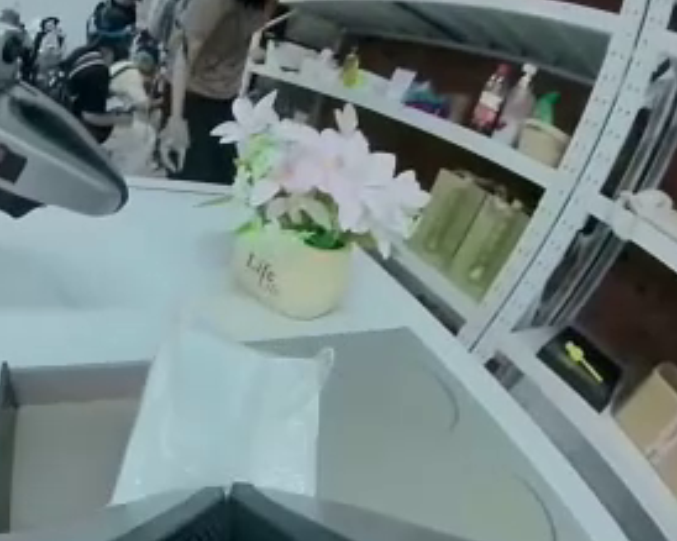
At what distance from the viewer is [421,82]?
56.06 inches

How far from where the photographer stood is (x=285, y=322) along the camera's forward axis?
37.0cm

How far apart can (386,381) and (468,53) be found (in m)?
1.955

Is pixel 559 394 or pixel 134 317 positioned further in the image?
pixel 559 394

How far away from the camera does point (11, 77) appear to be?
166 millimetres

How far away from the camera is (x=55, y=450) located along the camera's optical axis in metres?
0.157

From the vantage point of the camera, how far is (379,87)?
1.505m

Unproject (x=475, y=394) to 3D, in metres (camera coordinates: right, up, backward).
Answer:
(0.148, -0.126, -0.390)

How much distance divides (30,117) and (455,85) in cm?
199.2

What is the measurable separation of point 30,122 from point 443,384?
1.128ft

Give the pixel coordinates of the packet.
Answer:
(218, 401)

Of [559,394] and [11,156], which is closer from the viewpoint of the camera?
[11,156]

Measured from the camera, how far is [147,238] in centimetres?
41.2

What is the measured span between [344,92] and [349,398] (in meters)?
1.509

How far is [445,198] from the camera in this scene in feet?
3.985

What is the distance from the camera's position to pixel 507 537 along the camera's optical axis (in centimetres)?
19.0

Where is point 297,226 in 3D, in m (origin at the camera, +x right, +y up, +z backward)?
(-0.035, 0.039, -0.328)

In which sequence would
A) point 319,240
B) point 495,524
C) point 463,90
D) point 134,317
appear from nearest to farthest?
point 495,524 → point 134,317 → point 319,240 → point 463,90
